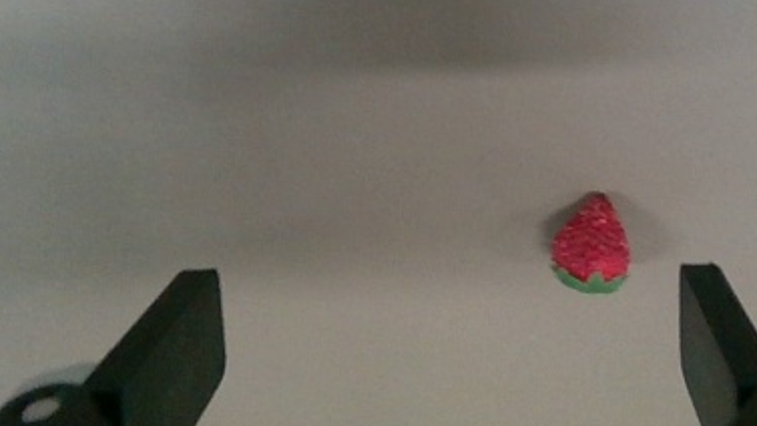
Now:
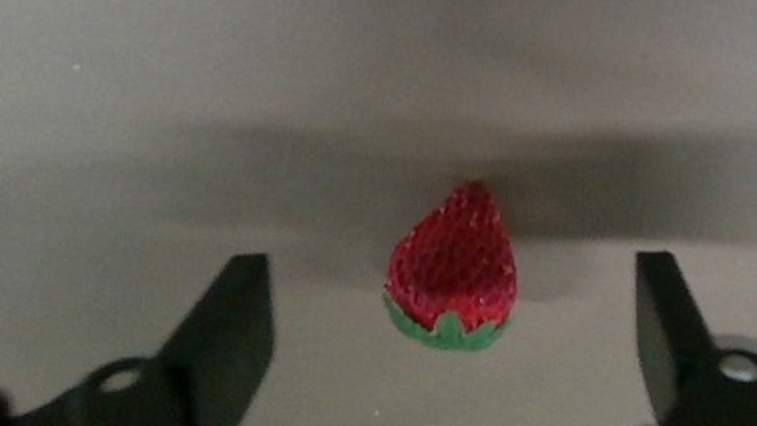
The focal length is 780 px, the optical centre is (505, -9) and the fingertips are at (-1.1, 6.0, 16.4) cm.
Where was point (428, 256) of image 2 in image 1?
[579, 241]
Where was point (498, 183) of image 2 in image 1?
[621, 179]
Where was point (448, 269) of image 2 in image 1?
[590, 248]
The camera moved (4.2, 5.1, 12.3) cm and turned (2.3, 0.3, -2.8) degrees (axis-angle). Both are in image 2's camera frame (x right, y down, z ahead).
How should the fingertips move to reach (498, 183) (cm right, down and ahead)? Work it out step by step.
Match in image 1: (621, 179)
Lens distortion: small
With the camera's turn undone = (621, 179) rotated by (-2.3, -0.3, 2.8) degrees = (608, 218)
Disparity in x = 608 - 498 = 110 px
Pixels from centre = 608 - 505 = 103 px
Depth = (focal length * move right - pixels from centre * move ahead) / disparity = (780 * 4.2 - 103 * 12.3) / 110 = (3276 - 1266.9) / 110 = 2009.1 / 110 = 18.3 cm
Right of the camera = (x - centre x) * depth / focal length = (498 - 505) * 18.3 / 780 = -0.2 cm
Down from the camera = (y - centre y) * depth / focal length = (183 - (-9)) * 18.3 / 780 = 4.5 cm
From the fingertips = (right, down, depth) - fingertips = (-0.2, 4.5, 18.3) - (-1.1, 6.0, 16.4) = (0.9, -1.5, 1.9) cm
Between the fingers? no
